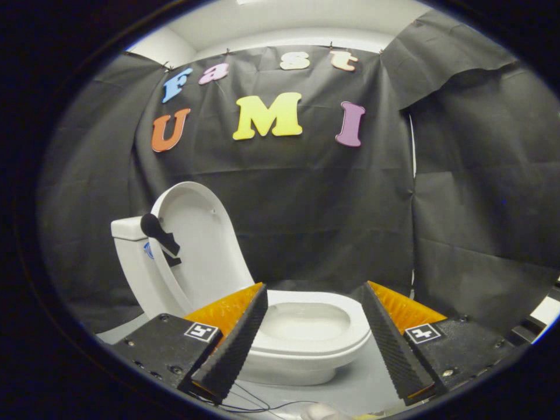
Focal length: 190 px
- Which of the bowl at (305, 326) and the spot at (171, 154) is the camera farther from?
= spot at (171, 154)
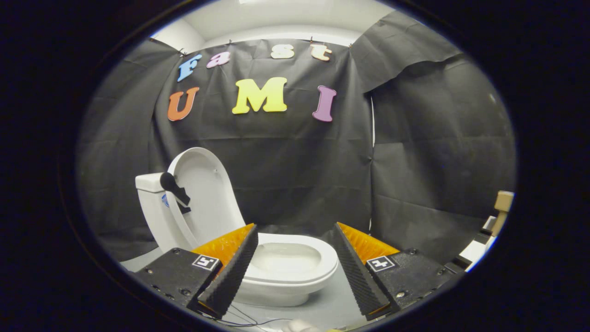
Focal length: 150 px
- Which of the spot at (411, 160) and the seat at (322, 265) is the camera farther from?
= spot at (411, 160)
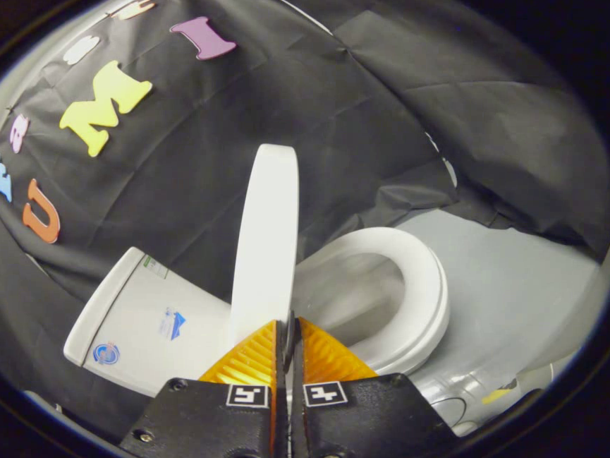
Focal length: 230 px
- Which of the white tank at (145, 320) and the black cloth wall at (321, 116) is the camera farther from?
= black cloth wall
